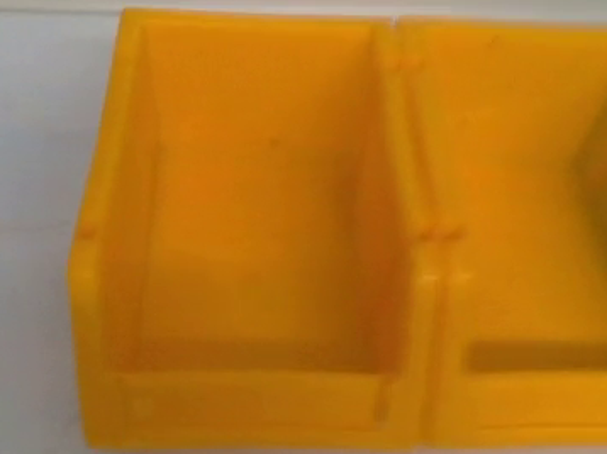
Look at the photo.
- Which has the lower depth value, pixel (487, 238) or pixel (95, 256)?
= pixel (95, 256)
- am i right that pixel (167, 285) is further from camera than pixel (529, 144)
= no
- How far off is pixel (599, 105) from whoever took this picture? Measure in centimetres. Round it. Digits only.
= 34
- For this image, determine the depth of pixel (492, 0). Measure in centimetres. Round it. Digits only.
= 46
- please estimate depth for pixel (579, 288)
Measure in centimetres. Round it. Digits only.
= 31
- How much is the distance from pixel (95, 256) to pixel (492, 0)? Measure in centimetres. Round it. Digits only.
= 35
